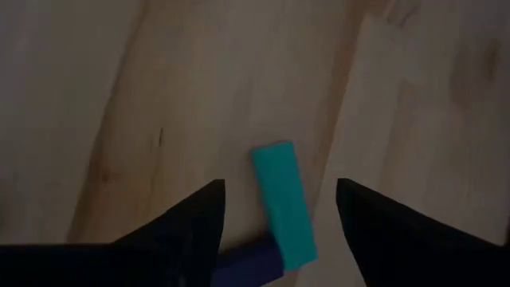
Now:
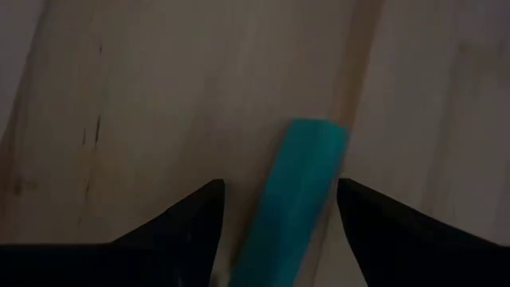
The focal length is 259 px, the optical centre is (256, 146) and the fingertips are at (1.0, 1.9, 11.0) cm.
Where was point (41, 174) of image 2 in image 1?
[121, 167]
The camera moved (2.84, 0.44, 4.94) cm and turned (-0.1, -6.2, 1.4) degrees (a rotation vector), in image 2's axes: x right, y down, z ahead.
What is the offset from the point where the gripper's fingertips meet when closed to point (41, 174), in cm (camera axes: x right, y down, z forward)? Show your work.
In image 1: (121, 167)
Lens distortion: small
Without the rotation = (121, 167) rotated by (0.1, 6.2, -1.4) degrees = (155, 168)
Disparity in x = 155 - 41 = 114 px
Pixels from centre = 155 - 256 = -101 px
Depth = (focal length * move right - pixels from centre * move ahead) / disparity = (259 * 2.84 - (-101) * 4.94) / 114 = (735.56 - (-498.94)) / 114 = 1234.5 / 114 = 10.8 cm
Right of the camera ~ -9.1 cm
Down from the camera ~ 1.2 cm
Offset = (right, down, depth) - fingertips = (-9.1, 1.2, 10.8) - (1.0, 1.9, 11.0) = (-10.1, -0.7, -0.2) cm
Would closing now pinch that exact spot? no
